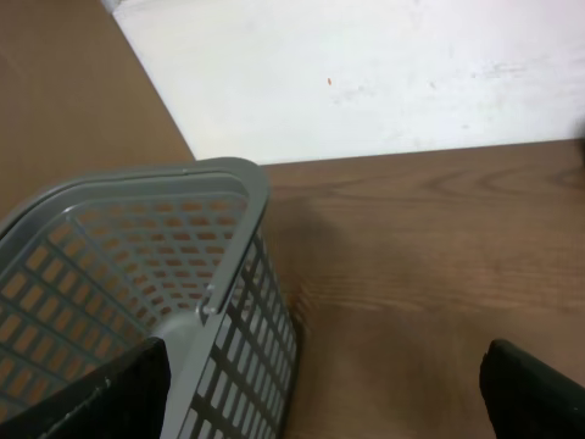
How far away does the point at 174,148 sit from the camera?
0.844 metres

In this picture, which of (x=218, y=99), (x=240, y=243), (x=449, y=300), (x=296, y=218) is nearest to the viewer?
(x=240, y=243)

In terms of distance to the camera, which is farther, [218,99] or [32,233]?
[218,99]

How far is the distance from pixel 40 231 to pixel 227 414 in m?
0.298

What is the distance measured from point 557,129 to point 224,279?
66.3cm

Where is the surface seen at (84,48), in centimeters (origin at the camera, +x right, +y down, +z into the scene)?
(-32.9, -27.3, 65.1)

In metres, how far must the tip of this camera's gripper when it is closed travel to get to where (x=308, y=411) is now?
0.433

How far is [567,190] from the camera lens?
585 mm

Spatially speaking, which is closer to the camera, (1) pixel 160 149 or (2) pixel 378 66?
(2) pixel 378 66

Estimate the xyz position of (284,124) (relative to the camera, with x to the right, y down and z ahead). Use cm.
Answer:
(-1.4, -18.9, 79.5)

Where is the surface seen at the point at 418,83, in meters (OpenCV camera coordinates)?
(0.217, -0.234, 0.665)

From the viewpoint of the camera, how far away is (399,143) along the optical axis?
2.488 feet

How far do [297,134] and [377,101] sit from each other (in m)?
0.176

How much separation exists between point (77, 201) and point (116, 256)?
0.280 feet

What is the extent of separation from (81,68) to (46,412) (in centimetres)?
70.0

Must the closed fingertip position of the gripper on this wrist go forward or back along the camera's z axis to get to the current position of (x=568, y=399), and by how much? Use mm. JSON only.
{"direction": "back", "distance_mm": 35}

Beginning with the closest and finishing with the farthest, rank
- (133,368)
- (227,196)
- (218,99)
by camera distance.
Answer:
(133,368) < (227,196) < (218,99)

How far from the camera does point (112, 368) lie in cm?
7.8

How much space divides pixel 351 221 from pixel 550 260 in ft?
1.003

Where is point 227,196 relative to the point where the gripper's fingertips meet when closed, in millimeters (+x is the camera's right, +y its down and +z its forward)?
(-71, -57, 311)

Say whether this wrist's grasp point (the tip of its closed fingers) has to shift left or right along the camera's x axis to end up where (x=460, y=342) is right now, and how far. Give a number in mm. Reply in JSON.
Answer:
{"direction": "right", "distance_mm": 204}

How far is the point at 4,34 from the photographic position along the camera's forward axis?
1.767 feet

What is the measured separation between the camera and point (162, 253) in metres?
0.506

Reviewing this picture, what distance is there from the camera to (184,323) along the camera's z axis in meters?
0.585

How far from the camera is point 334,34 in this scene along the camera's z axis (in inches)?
25.34

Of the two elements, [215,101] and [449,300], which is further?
[215,101]

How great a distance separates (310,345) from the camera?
54.1 centimetres
